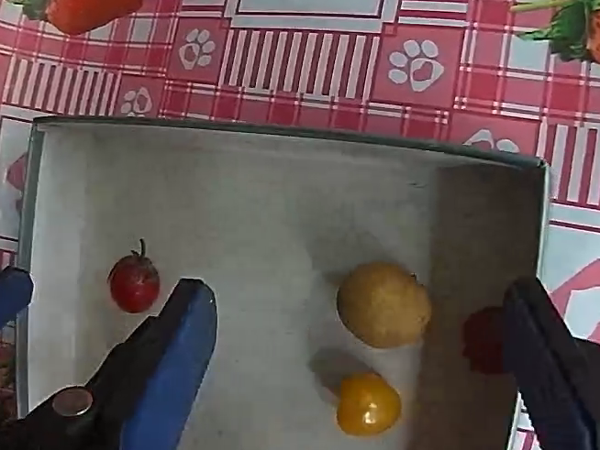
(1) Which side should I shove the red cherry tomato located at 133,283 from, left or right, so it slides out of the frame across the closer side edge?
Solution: right
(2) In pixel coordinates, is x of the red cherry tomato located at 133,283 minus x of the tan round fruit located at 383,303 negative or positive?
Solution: negative
